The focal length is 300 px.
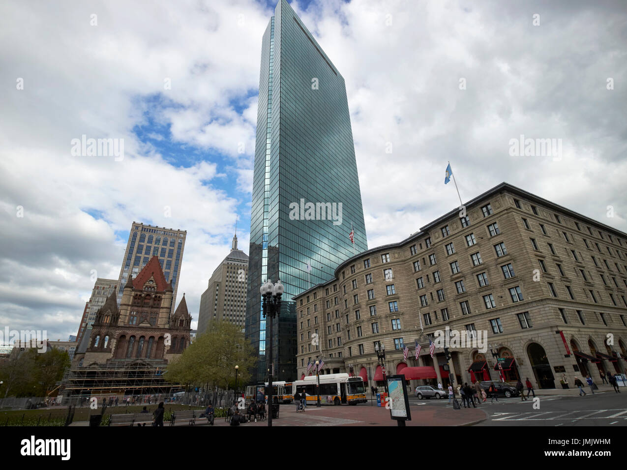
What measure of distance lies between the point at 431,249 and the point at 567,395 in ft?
84.0

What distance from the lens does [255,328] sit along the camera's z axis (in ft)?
256

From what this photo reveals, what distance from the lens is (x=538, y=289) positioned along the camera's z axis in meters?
34.3

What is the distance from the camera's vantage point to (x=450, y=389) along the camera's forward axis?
27734 mm

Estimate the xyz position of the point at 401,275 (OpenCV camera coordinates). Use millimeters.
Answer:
(15390, 7147, 52691)

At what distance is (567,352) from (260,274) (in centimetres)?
6331

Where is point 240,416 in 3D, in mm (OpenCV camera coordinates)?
(-5624, 14078, 23402)

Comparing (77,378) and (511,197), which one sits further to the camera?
(77,378)

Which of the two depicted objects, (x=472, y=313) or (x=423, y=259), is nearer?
(x=472, y=313)

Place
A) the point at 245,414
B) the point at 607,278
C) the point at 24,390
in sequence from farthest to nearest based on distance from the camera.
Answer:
the point at 24,390
the point at 607,278
the point at 245,414

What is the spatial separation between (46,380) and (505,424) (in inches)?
4150

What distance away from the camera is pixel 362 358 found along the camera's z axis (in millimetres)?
52008

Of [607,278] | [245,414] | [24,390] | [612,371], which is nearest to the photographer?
[245,414]

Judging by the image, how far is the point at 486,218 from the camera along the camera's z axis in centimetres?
4114

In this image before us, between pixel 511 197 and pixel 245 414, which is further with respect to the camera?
pixel 511 197

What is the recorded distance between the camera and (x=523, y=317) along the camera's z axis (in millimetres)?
35305

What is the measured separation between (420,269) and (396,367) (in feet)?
53.2

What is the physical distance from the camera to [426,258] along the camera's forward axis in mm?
50044

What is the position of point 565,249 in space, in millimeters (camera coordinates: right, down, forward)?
(35140, 2067, 41829)

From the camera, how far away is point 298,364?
2822 inches

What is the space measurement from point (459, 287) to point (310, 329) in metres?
37.5

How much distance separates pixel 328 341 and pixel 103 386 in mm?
58624

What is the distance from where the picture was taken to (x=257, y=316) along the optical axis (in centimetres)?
7840
